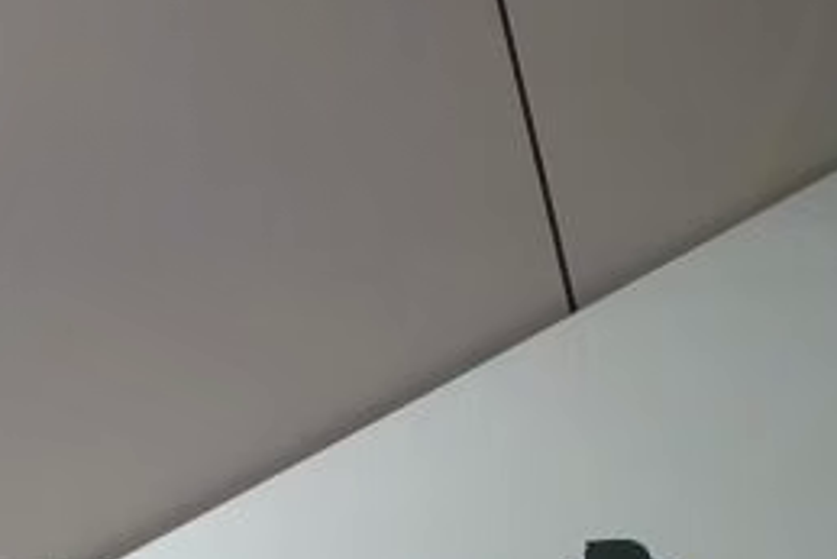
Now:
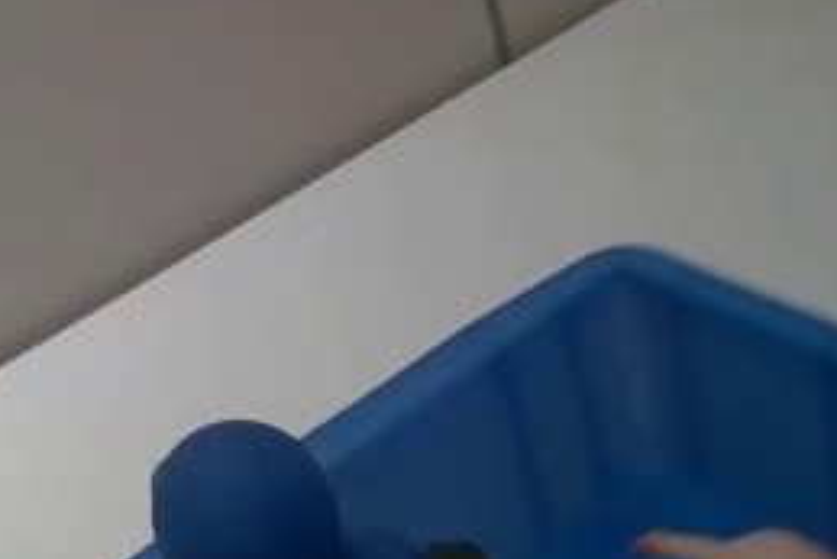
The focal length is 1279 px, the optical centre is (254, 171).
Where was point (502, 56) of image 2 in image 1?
[569, 303]
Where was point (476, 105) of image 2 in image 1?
[539, 355]
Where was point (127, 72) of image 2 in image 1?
[205, 318]
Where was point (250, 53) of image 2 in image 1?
[322, 301]
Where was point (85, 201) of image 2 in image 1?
[160, 436]
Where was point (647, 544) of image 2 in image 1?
out of view
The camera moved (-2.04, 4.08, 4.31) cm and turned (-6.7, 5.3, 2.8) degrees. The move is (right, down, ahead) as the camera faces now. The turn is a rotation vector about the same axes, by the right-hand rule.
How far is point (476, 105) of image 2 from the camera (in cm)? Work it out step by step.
In image 1: (539, 355)
Lens distortion: small
Corrected for the turn = (539, 355) rotated by (6.7, -5.3, -2.8) degrees = (420, 192)
Disparity in y = 192 − 105 = 87 px
Pixels from centre = 192 − 171 = 21 px
Depth = (focal length × move down − pixels from centre × move ahead) ÷ disparity = (1279 × 4.08 − 21 × 4.31) ÷ 87 = (5218.32 − 90.51) ÷ 87 = 5127.81 ÷ 87 = 58.9 cm
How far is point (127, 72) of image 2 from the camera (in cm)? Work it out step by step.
In image 1: (205, 318)
Lens distortion: small
Corrected for the turn = (205, 318) rotated by (6.7, -5.3, -2.8) degrees = (90, 173)
Disparity in y = 173 − 72 = 101 px
Pixels from centre = 173 − 171 = 2 px
Depth = (focal length × move down − pixels from centre × move ahead) ÷ disparity = (1279 × 4.08 − 2 × 4.31) ÷ 101 = (5218.32 − 8.62) ÷ 101 = 5209.7 ÷ 101 = 51.6 cm
